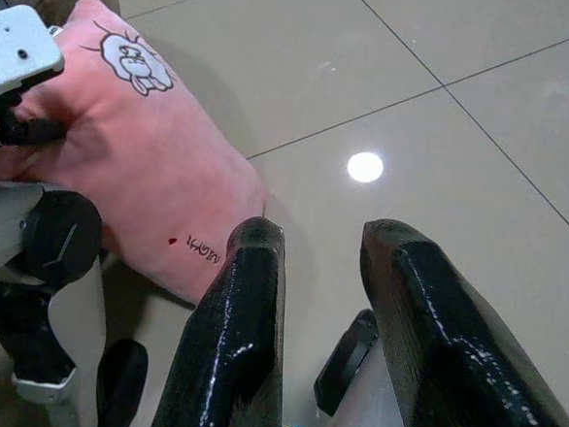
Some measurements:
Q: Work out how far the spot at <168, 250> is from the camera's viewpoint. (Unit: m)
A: Approximately 0.464 metres
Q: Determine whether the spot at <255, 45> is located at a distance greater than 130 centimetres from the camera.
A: No
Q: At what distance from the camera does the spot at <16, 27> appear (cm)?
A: Approximately 25.1 centimetres
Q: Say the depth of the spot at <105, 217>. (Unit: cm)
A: Approximately 42.5 centimetres
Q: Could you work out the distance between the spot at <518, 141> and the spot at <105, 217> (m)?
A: Approximately 0.668 metres
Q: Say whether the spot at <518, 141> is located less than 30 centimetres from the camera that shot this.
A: No
